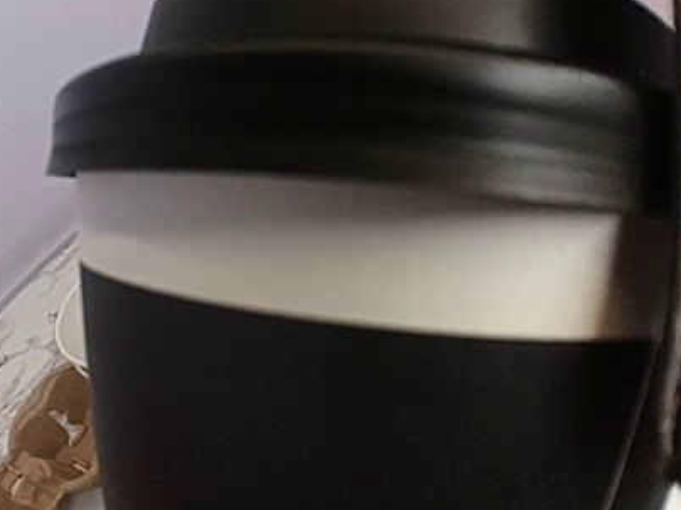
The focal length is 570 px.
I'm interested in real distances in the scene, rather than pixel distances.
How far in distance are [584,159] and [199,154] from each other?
2.7 cm

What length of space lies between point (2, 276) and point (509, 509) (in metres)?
0.67

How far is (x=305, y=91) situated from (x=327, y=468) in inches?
1.12

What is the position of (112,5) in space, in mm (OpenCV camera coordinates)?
(-270, -296, 595)

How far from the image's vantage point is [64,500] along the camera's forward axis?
0.38 m

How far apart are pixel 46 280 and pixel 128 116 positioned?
1.998ft

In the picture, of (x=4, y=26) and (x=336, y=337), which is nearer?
(x=336, y=337)

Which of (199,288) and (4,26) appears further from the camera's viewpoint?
(4,26)

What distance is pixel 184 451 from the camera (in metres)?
0.05

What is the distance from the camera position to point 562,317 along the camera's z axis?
4.0 centimetres

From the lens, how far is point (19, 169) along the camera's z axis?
561 millimetres

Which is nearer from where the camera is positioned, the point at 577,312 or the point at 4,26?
the point at 577,312

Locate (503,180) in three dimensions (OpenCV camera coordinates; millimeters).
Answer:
(11, -5, 36)

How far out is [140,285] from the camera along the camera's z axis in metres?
0.05

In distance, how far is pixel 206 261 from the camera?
0.04m

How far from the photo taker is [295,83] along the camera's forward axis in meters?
0.04

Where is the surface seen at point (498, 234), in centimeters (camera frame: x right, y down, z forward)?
(1.1, -0.1, 3.9)

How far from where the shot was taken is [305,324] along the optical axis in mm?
41

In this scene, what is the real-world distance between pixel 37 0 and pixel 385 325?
2.104 ft

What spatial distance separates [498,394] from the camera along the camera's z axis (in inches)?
1.61
